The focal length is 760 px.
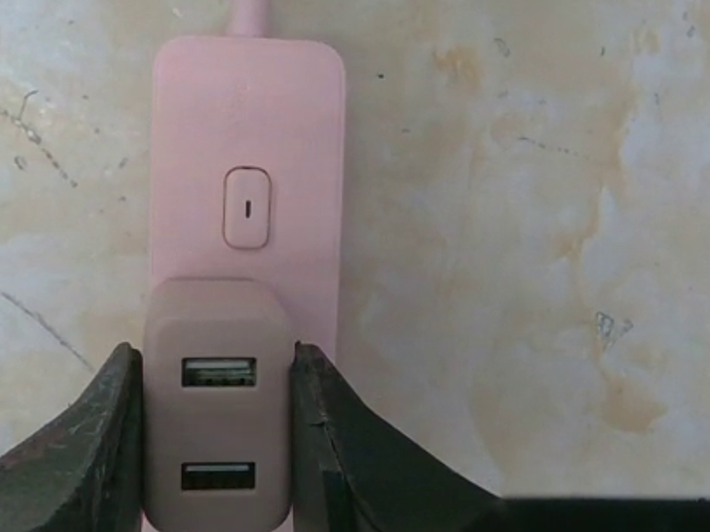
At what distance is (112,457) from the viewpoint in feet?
0.283

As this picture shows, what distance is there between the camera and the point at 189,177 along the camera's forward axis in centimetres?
16.3

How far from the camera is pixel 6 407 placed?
192 millimetres

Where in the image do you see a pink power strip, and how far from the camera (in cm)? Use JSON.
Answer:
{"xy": [243, 166], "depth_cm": 16.5}

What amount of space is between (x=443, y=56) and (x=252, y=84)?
0.236 ft

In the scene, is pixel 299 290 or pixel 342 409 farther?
pixel 299 290

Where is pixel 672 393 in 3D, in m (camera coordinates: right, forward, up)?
(0.093, 0.239, -0.038)

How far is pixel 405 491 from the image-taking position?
8.0cm

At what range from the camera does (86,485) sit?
0.078 meters

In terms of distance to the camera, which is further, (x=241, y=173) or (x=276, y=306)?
(x=241, y=173)

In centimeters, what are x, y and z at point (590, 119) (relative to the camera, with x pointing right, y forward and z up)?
(6.7, 22.8, 4.2)

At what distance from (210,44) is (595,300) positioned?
0.444ft

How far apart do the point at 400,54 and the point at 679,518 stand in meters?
0.190

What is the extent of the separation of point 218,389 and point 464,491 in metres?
0.054

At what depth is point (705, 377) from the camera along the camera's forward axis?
24.2 centimetres

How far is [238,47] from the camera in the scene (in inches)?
6.45

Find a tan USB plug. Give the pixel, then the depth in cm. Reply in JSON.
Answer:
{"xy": [220, 410], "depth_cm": 12.4}

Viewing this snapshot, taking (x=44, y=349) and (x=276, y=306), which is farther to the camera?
(x=44, y=349)

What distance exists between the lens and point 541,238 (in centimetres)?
22.6
